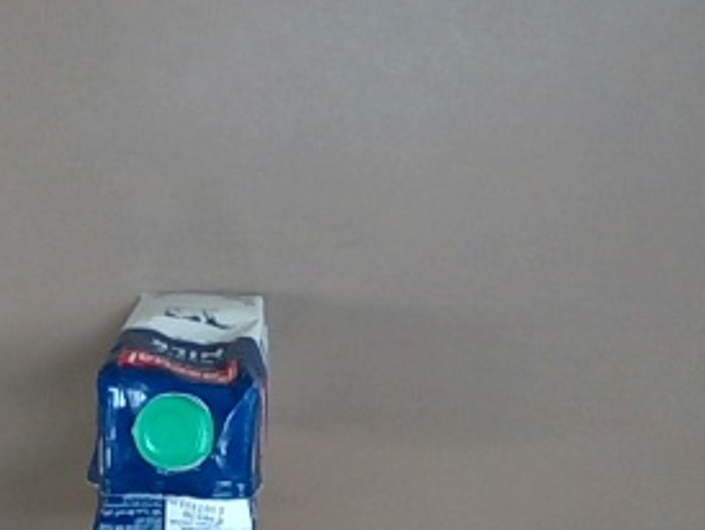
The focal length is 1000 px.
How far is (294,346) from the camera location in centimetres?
61.6

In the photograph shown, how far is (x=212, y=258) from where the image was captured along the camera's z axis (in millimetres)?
605

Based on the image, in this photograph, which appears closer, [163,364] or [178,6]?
[163,364]

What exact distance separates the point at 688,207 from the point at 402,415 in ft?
0.704

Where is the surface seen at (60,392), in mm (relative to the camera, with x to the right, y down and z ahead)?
(-182, 79, 602)

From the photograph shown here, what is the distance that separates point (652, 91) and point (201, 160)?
10.75 inches

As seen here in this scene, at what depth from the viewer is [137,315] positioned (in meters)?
0.520

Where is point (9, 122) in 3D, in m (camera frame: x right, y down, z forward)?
(-0.207, -0.086, 0.583)

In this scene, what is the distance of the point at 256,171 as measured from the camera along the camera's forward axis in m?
0.603

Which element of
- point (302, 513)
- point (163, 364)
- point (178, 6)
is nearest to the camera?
point (163, 364)

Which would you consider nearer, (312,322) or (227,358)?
(227,358)

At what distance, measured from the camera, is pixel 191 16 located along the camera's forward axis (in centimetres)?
59.0

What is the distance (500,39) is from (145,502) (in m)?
0.354

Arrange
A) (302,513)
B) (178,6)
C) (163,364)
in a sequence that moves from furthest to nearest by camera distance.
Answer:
(302,513), (178,6), (163,364)

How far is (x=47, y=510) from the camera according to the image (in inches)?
23.96

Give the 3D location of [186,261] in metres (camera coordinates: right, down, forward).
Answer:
(-0.102, -0.002, 0.604)

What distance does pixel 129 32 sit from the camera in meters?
0.587

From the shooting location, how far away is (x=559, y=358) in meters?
0.635

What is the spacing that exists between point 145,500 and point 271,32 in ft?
0.998

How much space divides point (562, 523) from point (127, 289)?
0.312 meters

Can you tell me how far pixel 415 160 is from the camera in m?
0.614

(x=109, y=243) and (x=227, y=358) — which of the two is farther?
(x=109, y=243)

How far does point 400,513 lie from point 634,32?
1.068 ft
